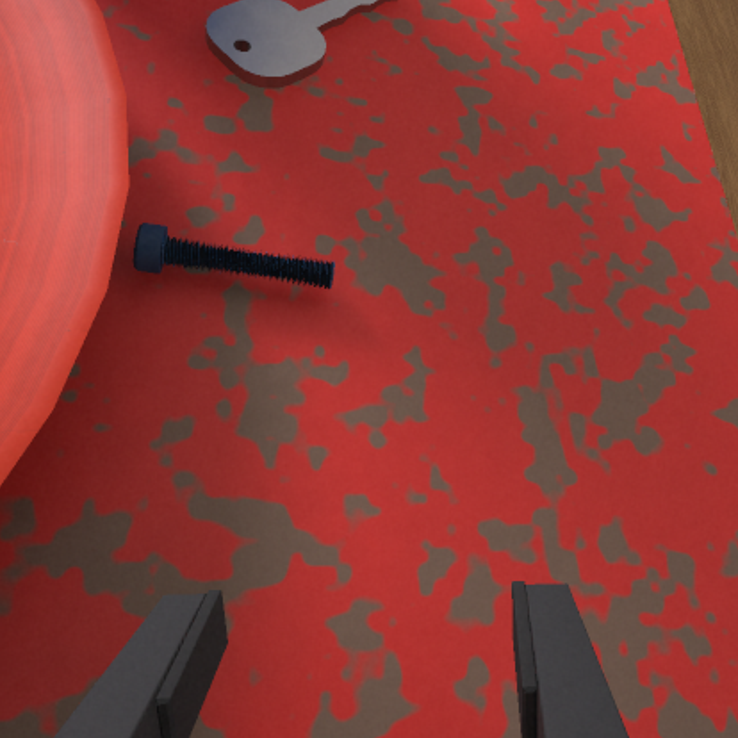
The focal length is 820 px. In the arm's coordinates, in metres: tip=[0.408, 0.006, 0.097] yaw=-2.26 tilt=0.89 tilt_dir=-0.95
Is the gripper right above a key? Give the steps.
Key: at (286, 32)
Going straight down, the gripper lands at: (330, 655)
Gap right in the picture ≈ -0.022 m
Gap up in the picture ≈ 0.140 m
Picture right, in the arm's axes = (cos(yaw), sin(yaw)) = (cos(-2.26), sin(-2.26)) = (-0.636, -0.772)
Picture up, in the arm's axes = (-sin(yaw), cos(yaw)) = (0.772, -0.636)
Move = gap right × picture right + gap up × picture up = -0.022 × (-0.636, -0.772) + 0.140 × (0.772, -0.636) = (0.122, -0.072) m
Target = tip + move = (0.408, 0.006) + (0.122, -0.072) = (0.530, -0.066) m
Distance to move = √(0.122² + (-0.072)²) = 0.142 m
Lined up (within 0.02 m)? 0.142 ≥ 0.02, so no
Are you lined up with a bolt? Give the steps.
Bolt: at (179, 254)
Going straight down, the gripper lands at: (330, 655)
Gap right in the picture ≈ -0.035 m
Gap up in the picture ≈ 0.069 m
Picture right, in the arm's axes = (cos(yaw), sin(yaw)) = (cos(-2.26), sin(-2.26)) = (-0.636, -0.772)
Picture up, in the arm's axes = (-sin(yaw), cos(yaw)) = (0.772, -0.636)
Move = gap right × picture right + gap up × picture up = -0.035 × (-0.636, -0.772) + 0.069 × (0.772, -0.636) = (0.076, -0.017) m
Target = tip + move = (0.408, 0.006) + (0.076, -0.017) = (0.484, -0.011) m
Distance to move = √(0.076² + (-0.017)²) = 0.078 m
Lined up (within 0.02 m)? 0.078 ≥ 0.02, so no
